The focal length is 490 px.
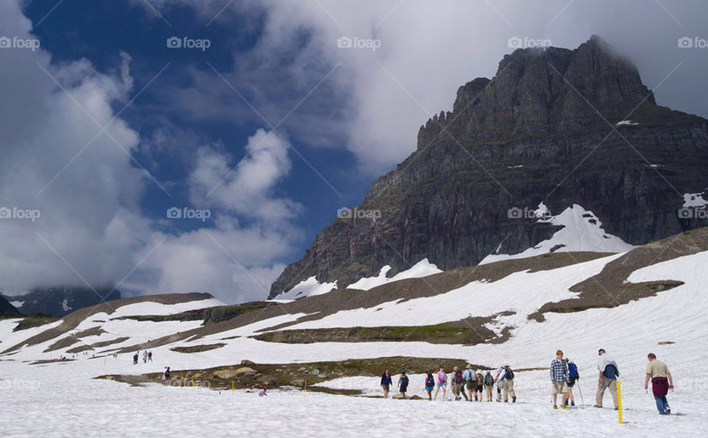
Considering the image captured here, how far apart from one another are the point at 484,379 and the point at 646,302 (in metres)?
48.1

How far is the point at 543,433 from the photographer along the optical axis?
609 inches

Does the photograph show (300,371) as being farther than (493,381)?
Yes

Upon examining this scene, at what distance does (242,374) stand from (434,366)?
790 inches

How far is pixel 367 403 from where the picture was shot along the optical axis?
28.0 metres

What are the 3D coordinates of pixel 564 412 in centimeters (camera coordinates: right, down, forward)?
(925, 851, 2195)

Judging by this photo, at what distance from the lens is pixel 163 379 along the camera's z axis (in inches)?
2063

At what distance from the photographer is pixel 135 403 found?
87.6 ft

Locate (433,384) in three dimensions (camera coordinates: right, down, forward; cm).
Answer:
(543, 1142, 3404)

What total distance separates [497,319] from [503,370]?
50247mm

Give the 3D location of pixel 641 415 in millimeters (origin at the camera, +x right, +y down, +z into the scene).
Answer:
(11632, 7979, 20297)

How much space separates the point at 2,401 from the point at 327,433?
2527cm

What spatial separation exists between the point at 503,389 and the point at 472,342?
42.4 meters

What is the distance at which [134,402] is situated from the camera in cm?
2746

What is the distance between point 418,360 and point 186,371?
89.4 ft

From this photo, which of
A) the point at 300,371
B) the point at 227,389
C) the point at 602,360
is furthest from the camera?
the point at 300,371

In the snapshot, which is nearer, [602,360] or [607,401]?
[602,360]

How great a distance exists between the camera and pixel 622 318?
220ft

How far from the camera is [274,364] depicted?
198 feet

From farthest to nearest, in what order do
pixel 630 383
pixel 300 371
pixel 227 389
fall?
pixel 300 371, pixel 227 389, pixel 630 383

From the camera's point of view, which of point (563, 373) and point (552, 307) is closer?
point (563, 373)

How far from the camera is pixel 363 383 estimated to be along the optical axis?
4436cm

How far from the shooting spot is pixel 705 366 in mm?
37793
